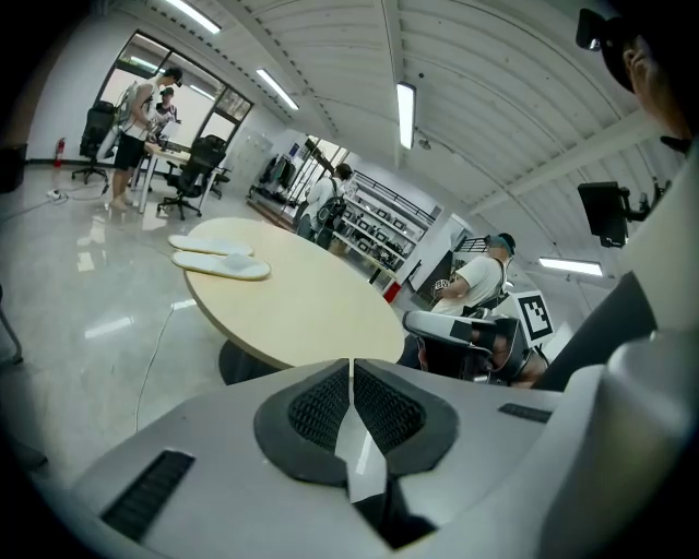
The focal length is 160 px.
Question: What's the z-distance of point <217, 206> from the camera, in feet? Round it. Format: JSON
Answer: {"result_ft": 9}

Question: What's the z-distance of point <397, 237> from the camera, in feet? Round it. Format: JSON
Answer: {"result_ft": 12}

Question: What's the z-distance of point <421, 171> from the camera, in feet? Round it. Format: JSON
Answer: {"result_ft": 11}

